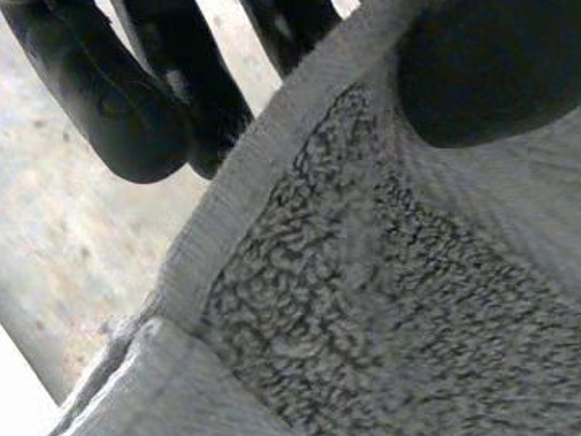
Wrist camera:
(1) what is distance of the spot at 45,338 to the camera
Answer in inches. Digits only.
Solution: 24.8
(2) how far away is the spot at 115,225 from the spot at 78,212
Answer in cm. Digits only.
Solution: 4.1
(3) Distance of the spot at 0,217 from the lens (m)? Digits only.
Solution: 0.642
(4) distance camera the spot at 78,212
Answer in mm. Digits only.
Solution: 630
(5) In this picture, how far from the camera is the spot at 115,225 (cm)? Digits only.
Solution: 62.3
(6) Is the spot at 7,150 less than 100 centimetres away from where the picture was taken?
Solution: yes
